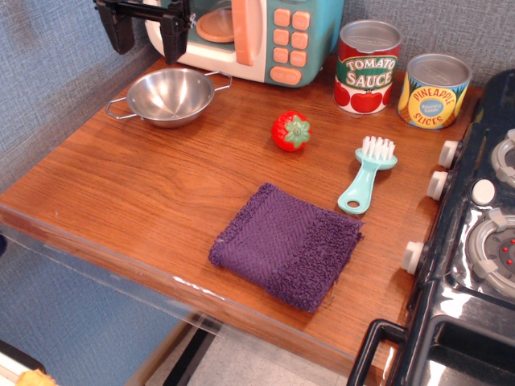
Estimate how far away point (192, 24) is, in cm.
43.8
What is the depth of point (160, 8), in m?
0.442
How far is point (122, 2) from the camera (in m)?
0.452
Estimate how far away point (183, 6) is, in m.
0.425
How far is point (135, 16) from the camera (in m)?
0.449
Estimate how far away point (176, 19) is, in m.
0.429
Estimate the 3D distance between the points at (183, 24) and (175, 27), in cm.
0.9
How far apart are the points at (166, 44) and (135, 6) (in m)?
0.044
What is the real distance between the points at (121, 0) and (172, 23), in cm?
6.6
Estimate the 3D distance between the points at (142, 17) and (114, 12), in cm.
2.6
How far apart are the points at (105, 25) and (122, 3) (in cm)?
2.6
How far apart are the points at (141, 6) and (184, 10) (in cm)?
4.8
